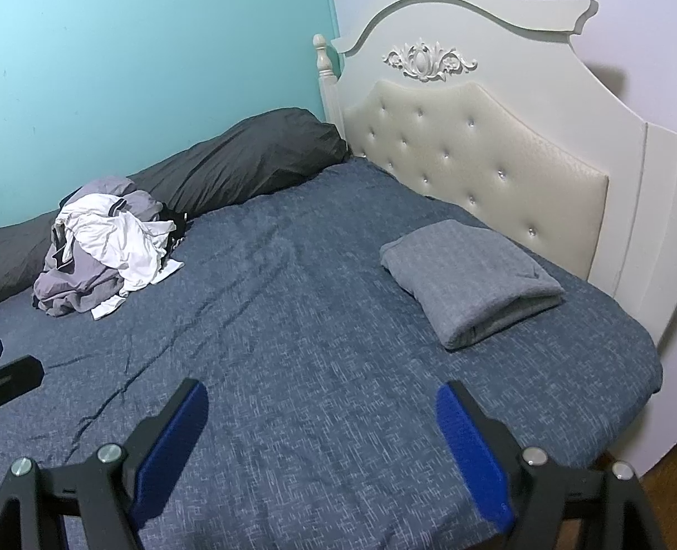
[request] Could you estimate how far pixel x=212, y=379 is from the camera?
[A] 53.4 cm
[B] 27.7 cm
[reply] [A] 53.4 cm
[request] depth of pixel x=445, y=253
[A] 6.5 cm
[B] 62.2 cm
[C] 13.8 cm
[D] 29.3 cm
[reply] [B] 62.2 cm
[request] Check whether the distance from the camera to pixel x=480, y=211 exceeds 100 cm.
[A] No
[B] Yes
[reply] [A] No
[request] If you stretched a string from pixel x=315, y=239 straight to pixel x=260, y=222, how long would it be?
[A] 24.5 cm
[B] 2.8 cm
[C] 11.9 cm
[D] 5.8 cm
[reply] [A] 24.5 cm
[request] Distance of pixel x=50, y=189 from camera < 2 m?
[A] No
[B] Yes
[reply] [B] Yes
